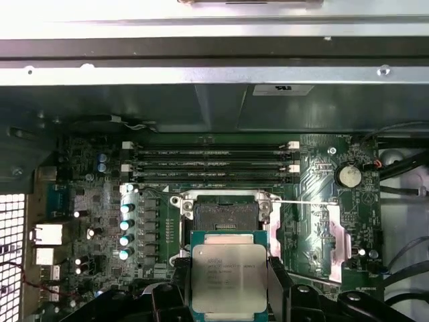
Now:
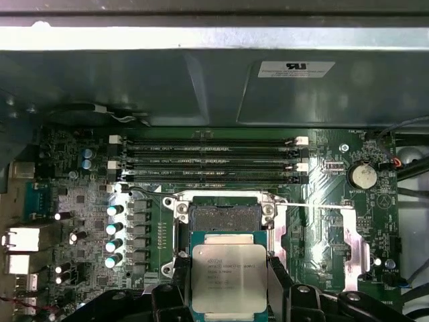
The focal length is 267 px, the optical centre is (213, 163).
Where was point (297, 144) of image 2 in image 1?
[290, 148]
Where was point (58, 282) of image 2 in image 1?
[78, 272]
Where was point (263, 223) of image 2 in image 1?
[260, 219]
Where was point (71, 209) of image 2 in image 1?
[88, 208]
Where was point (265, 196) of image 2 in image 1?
[261, 195]
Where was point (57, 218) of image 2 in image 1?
[77, 215]
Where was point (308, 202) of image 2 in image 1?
[300, 199]
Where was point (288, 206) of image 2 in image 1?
[282, 204]
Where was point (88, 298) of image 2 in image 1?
[104, 287]
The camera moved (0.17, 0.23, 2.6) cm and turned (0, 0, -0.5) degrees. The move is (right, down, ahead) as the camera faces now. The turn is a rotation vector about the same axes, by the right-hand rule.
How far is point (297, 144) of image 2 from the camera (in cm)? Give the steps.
Same point in image 1: (290, 148)
Lens distortion: small
Corrected for the turn = (290, 148) rotated by (0, 0, 0.5) degrees = (290, 149)
Disparity in x = 290 - 297 = -7 px, too small to triangulate
Depth ~ 20.8 cm
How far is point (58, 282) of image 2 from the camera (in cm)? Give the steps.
Same point in image 1: (78, 272)
Lens distortion: small
Corrected for the turn = (78, 272) rotated by (0, 0, 0.5) degrees = (77, 271)
Disparity in x = 77 - 58 = 19 px
Pixels from centre = 77 - 213 = -136 px
Depth = (focal length * move right - pixels from centre * move ahead) / disparity = (267 * 0.17 - (-136) * 2.6) / 19 = (45.39 - (-353.6)) / 19 = 398.99 / 19 = 21.0 cm
